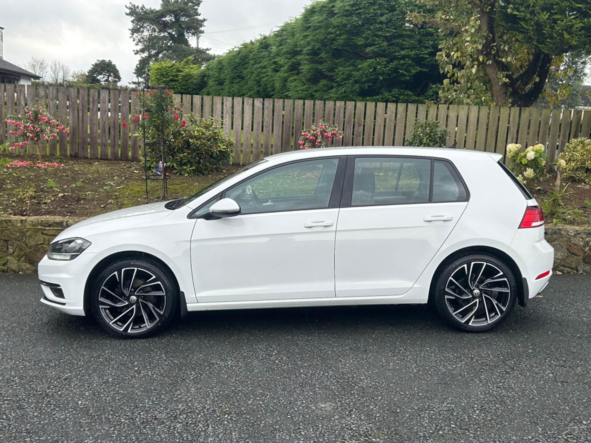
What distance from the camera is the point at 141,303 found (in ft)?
14.1

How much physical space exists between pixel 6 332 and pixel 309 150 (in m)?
3.07

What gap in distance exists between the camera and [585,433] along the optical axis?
2.98 meters

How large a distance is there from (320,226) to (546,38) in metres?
6.91

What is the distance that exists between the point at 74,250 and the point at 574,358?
4059 millimetres

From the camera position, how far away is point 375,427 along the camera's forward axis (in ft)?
9.97

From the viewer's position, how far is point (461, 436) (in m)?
2.95

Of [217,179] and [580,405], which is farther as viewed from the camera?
[217,179]

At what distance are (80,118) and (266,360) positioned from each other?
8917mm

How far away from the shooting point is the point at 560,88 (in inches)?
437

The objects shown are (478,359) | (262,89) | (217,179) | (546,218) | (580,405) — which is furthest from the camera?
(262,89)

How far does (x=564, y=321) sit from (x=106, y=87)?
38.4 metres

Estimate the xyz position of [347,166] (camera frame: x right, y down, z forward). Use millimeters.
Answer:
(440, -469, 4465)

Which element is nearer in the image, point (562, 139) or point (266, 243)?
point (266, 243)

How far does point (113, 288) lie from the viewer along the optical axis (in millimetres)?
4301

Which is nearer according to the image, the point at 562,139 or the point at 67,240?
the point at 67,240

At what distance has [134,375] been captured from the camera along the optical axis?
12.1ft

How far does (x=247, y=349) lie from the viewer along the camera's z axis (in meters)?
4.18

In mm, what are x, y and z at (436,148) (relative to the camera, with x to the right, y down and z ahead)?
(1252, -650, 4652)

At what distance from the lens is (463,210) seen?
4348mm

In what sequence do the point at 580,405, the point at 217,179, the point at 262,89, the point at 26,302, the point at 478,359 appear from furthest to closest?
the point at 262,89 > the point at 217,179 > the point at 26,302 > the point at 478,359 > the point at 580,405

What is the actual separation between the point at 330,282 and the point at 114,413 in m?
1.90

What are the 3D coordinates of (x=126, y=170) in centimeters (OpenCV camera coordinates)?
(-326, -99, 1012)
